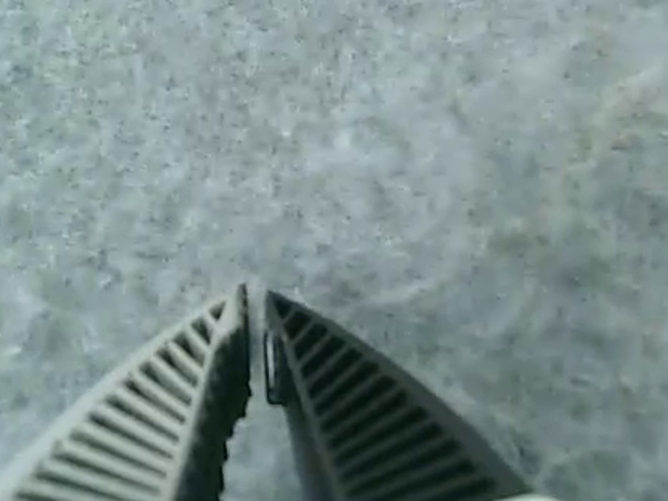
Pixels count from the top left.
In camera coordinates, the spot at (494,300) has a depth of 157 millimetres.
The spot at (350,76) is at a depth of 172 millimetres.
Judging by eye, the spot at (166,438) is 94 millimetres from the camera.
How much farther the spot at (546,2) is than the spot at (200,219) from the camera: 25 millimetres.
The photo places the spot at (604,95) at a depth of 175 millimetres.
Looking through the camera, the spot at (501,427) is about 149 millimetres away.
